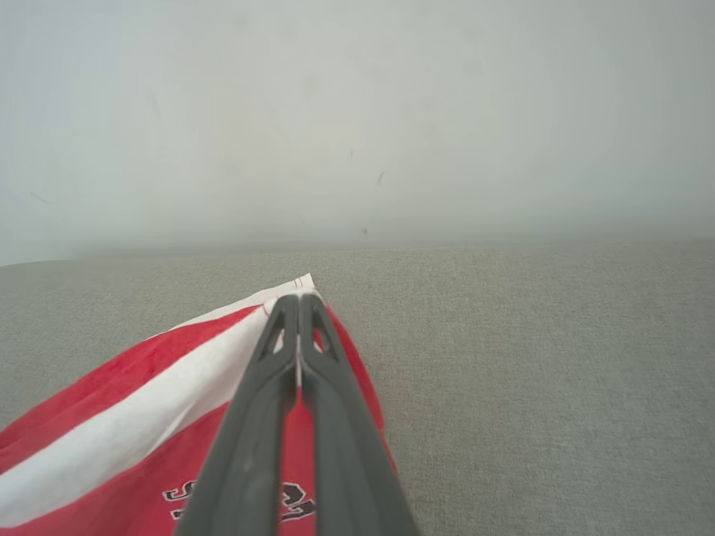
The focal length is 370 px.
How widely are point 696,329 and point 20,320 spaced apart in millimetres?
625

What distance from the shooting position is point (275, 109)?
0.395m

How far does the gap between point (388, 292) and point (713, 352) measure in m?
0.228

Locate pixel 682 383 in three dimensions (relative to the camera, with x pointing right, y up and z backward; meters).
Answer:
(0.210, -0.075, -0.255)

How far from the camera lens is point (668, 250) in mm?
342

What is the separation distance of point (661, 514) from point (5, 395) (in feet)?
1.626

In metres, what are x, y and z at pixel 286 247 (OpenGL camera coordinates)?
(-0.110, 0.032, -0.553)

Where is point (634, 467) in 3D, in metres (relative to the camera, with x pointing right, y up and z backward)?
(0.159, -0.115, -0.224)

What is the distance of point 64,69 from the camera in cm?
37.5

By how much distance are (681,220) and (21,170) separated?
89.9 cm

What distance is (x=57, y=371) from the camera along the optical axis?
0.988 feet

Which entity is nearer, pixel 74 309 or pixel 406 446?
pixel 406 446

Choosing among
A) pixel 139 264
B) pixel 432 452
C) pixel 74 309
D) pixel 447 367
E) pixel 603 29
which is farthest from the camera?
pixel 139 264

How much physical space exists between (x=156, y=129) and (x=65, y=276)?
217 millimetres

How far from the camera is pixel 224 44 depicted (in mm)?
348

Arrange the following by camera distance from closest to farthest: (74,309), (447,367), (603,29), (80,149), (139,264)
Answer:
1. (447,367)
2. (603,29)
3. (74,309)
4. (139,264)
5. (80,149)

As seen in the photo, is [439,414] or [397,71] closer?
[439,414]

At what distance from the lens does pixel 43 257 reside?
2.110ft

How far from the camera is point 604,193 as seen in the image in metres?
0.440

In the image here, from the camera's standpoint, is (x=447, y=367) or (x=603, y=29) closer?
(x=447, y=367)

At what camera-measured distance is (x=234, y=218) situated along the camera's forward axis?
0.520m

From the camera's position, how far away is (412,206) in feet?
1.564

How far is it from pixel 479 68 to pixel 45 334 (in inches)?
19.99
